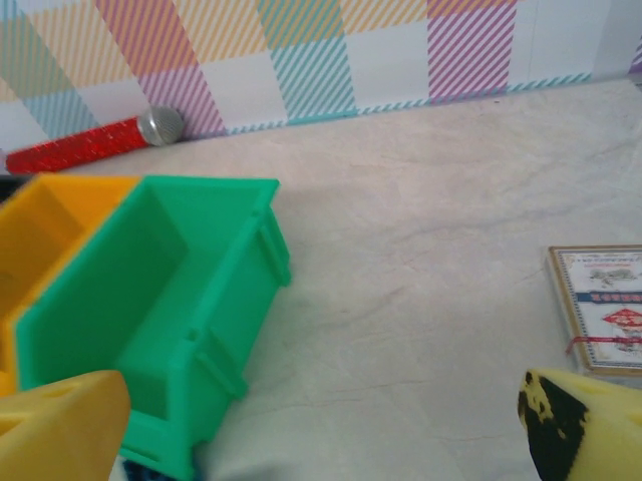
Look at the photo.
Prompt: what depth is the small white card box at (x=602, y=306) at
Response: 23 cm

Prompt: Roughly how far is the surface at (x=150, y=246) from the surface at (x=78, y=37) in the actual scene?
Response: 31 cm

Prompt: Which sits closer to the camera, the green bin at (x=150, y=300) or the surface at (x=381, y=179), in this frame?
Response: the green bin at (x=150, y=300)

